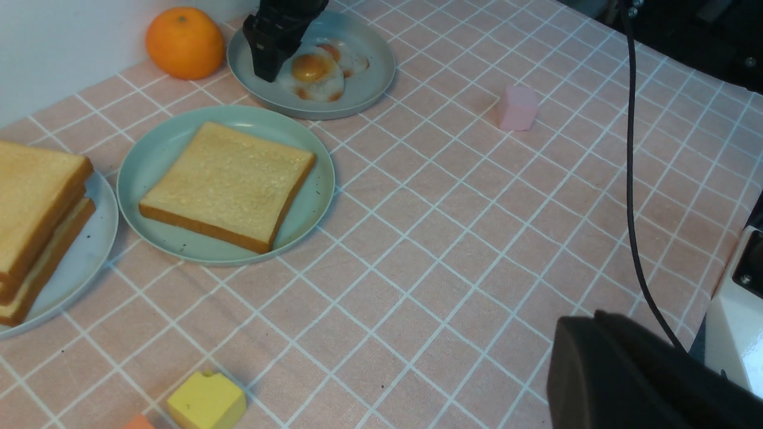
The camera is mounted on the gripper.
If only a small patch of counter is free, is the pink cube located at (517, 103) the better one to put there rather than the mint-green plate located at (155, 152)?
yes
After a horizontal mirror of the image, is the orange located at (183, 36) found to the right or left of the pink cube located at (517, 103)?
right
Is the mint-green plate located at (155, 152) most distant from the left or right edge of the photo?
right
Cutting the print down the middle and keeping only the right piece, would you still have most of the orange located at (183, 36)?
no
